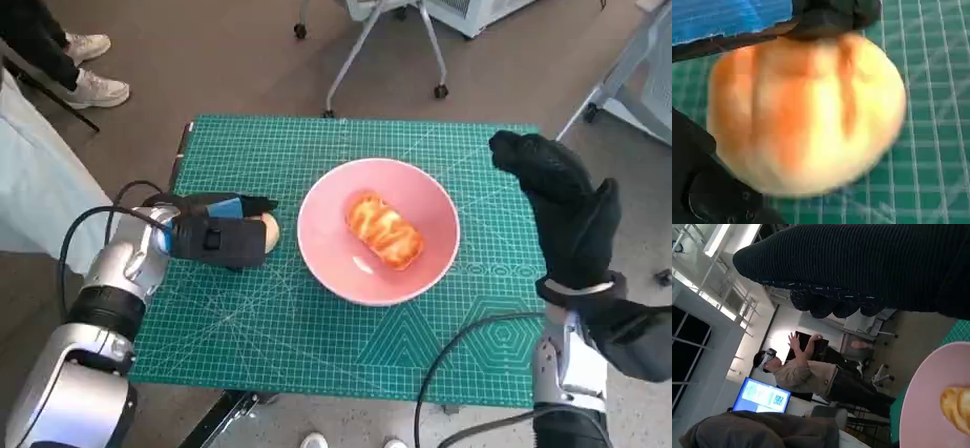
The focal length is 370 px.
Prompt: Is the camera closer to point (880, 191) than to the bun located at (805, 114)?
Response: No.

Prompt: I want to know how far point (728, 153) is from the camera.
Response: 0.135 m.

Prompt: Range to point (933, 10)?
Response: 0.192 m.

Prompt: What is the Euclidean distance between point (875, 48) and the bun located at (805, 114)?
Response: 0.040 m.

Prompt: From where this photo was taken, how far away is point (790, 140)?
Response: 0.125 m.

Prompt: depth of point (875, 48)
Response: 0.142 m.

